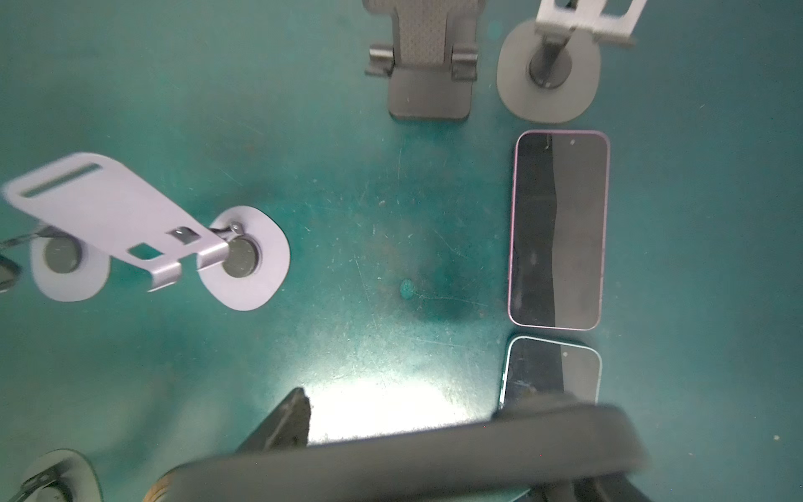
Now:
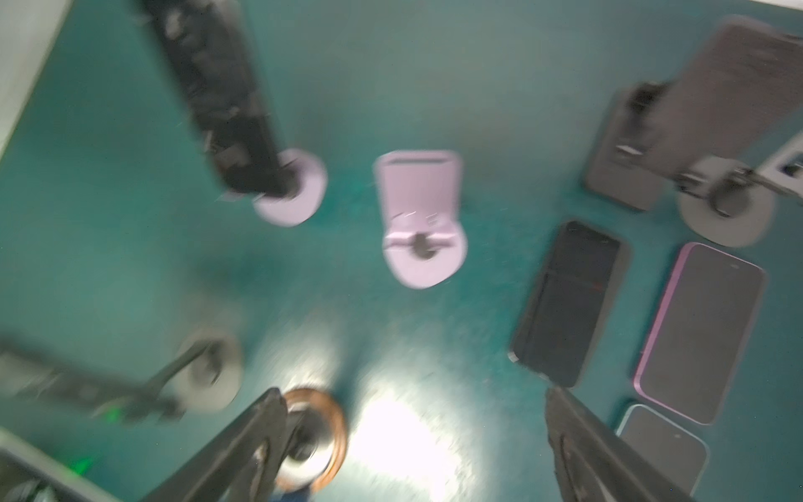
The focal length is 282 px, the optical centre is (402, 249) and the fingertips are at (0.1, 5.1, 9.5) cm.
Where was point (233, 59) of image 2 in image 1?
out of view
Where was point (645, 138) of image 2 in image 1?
[388, 29]
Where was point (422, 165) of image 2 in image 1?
[77, 180]
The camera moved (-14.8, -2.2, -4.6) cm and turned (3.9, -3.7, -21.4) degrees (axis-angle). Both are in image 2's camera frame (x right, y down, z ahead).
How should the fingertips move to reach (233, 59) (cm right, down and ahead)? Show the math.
Match in image 1: out of view, so can't triangulate
Estimated depth ~ 19.8 cm
Right of the camera ~ -11.9 cm
Down from the camera ~ -12.4 cm
Offset = (right, down, depth) - fingertips = (-11.9, -12.4, 19.8) - (0.1, 5.1, 9.5) = (-12.0, -17.5, 10.3) cm
Between the fingers? no
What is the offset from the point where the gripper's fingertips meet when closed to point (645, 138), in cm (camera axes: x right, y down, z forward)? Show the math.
Match in image 1: (388, 29)
Lens distortion: small
With the camera's turn undone = (388, 29) rotated by (-3.9, 3.7, 21.4) degrees = (481, 69)
Disparity in x = 481 - 645 = -164 px
Pixels from centre = 481 - 402 = 79 px
Depth = (focal length * move right - pixels from centre * move ahead) / disparity = (282 * (-14.8) - 79 * (-4.6)) / (-164) = (-4173.6 - (-363.4)) / (-164) = -3810.2 / (-164) = 23.2 cm
Right of the camera ~ 20.1 cm
Down from the camera ~ -8.5 cm
Offset = (right, down, depth) - fingertips = (20.1, -8.5, 23.2) - (0.1, 5.1, 9.5) = (20.0, -13.6, 13.7) cm
Between the fingers? no
